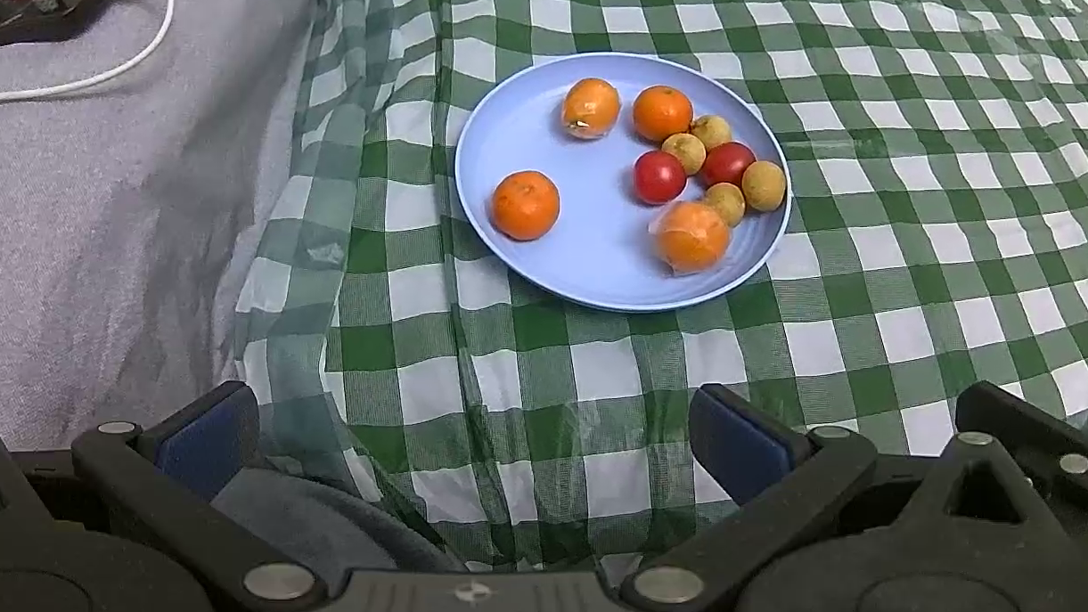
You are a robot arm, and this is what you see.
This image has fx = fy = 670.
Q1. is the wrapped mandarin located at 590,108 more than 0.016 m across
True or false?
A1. True

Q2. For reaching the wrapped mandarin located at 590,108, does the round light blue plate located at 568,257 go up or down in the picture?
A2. Up

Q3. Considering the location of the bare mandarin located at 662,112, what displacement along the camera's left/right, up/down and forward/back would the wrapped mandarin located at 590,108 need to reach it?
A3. Right by 0.045 m; down by 0.002 m; back by 0.004 m

